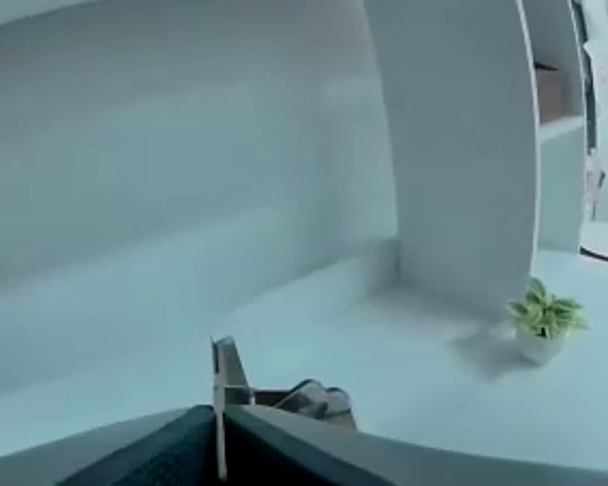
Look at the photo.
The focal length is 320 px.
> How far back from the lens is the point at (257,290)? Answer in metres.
The range from the camera to the point at (257,290) is 0.552 metres.
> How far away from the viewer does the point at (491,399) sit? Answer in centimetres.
In camera coordinates, the point at (491,399) has a depth of 33.2 centimetres.
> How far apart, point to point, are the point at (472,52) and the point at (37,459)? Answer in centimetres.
The estimated distance from the point at (37,459) to the point at (472,52) is 50.2 centimetres.
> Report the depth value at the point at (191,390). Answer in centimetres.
The point at (191,390) appears at a camera distance of 39.3 centimetres.
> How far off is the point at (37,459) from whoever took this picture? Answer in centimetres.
The point at (37,459) has a depth from the camera of 5.1 centimetres.
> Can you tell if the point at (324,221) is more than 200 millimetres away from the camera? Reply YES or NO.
YES
